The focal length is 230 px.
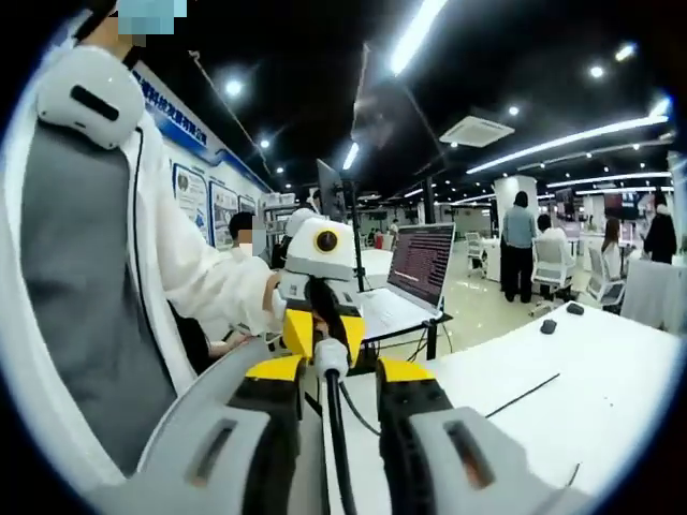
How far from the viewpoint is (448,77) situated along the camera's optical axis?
1.69 meters

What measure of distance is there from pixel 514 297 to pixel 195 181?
14.582ft

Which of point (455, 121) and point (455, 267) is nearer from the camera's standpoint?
point (455, 121)

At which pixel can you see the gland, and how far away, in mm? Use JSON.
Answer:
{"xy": [331, 359], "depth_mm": 127}

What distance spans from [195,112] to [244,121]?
0.75m

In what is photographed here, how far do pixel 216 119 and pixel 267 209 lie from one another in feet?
7.24

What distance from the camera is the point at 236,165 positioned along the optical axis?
9.735 feet

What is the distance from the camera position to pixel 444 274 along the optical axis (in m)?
0.55

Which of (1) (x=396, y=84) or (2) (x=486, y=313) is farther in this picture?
(2) (x=486, y=313)

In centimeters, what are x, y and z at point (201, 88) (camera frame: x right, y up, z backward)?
(-150.3, 179.8, -151.2)

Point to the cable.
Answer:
(335, 430)

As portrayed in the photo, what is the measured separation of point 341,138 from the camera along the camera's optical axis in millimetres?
3384

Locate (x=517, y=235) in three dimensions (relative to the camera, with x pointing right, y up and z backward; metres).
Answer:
(2.275, 0.302, -2.309)

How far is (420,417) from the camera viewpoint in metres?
0.06

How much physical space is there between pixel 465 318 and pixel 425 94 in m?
2.80

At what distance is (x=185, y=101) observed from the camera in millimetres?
1563

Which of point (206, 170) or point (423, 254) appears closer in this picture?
point (423, 254)

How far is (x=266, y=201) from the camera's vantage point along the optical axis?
4.43m

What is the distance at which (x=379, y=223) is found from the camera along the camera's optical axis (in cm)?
484.3
